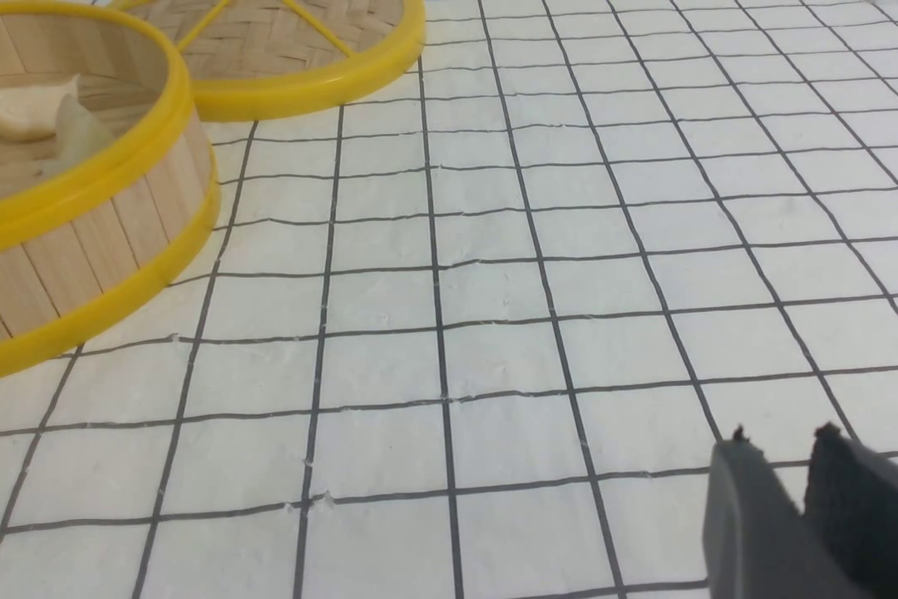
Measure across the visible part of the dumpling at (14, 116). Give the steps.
Physical size ≈ 2.4 cm
Endpoints: (13, 88), (15, 140)
Apparent size = √((15 - 13)² + (140 - 88)²) = 52 px
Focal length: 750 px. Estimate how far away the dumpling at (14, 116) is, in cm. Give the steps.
Depth = focal length × physical size / apparent size = 750 × 2.4 / 52 = 34.6 cm
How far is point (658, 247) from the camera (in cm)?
34.8
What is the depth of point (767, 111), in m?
0.447
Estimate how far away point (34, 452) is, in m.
0.262
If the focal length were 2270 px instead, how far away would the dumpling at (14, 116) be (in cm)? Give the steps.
Depth = focal length × physical size / apparent size = 2270 × 2.4 / 52 = 104.8 cm
